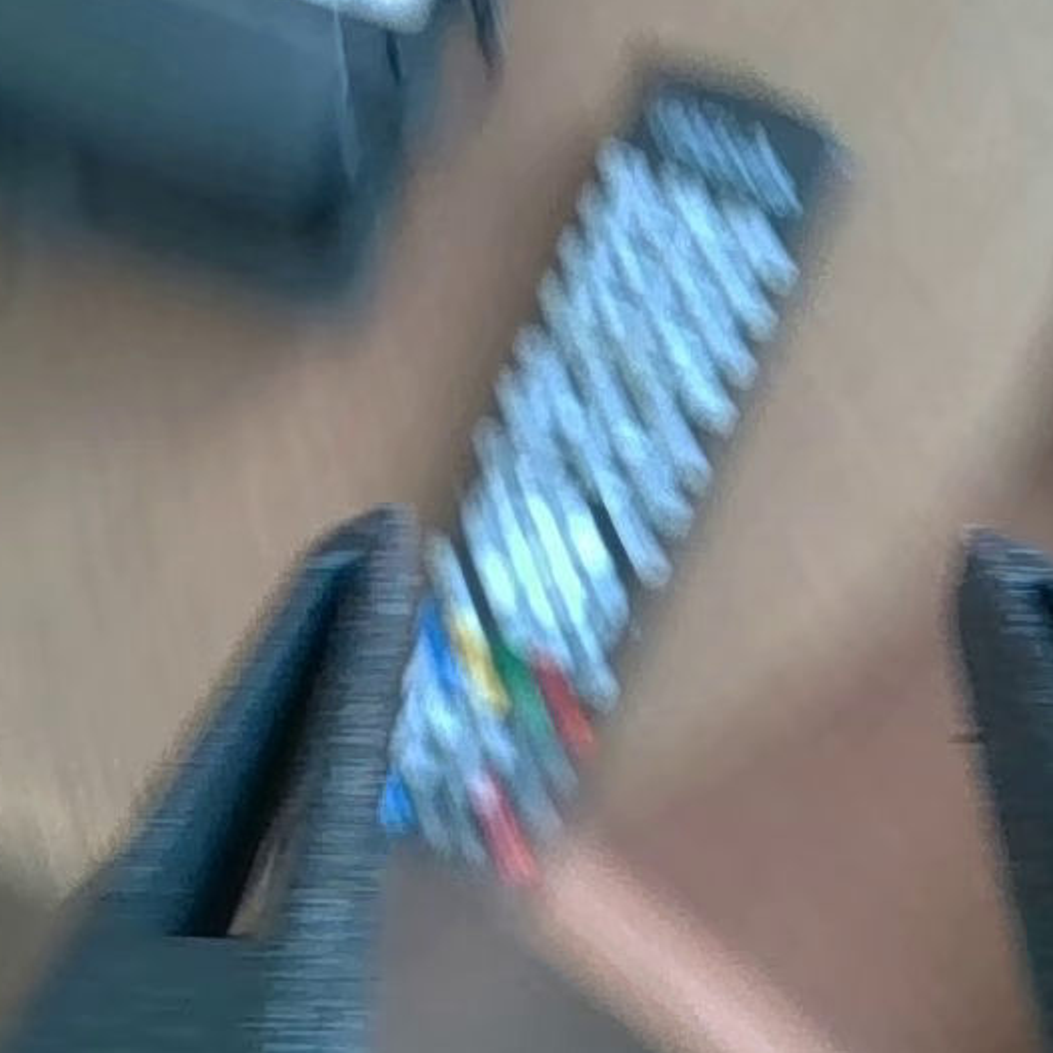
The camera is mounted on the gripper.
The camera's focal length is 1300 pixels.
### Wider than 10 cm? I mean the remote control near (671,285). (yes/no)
no

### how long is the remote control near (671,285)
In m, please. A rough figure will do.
0.19 m

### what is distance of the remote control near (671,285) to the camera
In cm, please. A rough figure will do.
30 cm

